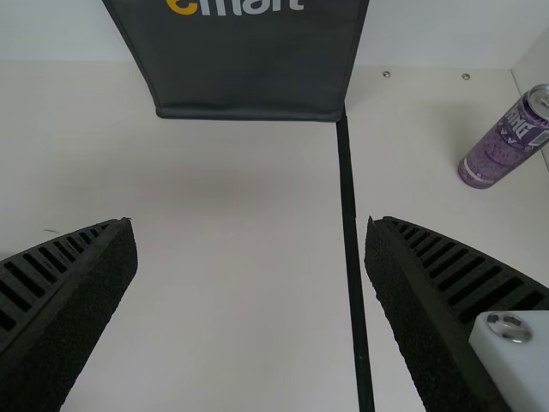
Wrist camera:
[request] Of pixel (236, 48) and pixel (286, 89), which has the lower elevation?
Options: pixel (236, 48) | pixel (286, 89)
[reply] pixel (286, 89)
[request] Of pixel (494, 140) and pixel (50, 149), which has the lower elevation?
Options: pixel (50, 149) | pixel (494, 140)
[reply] pixel (50, 149)
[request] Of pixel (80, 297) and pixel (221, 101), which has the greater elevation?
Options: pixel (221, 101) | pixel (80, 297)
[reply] pixel (80, 297)
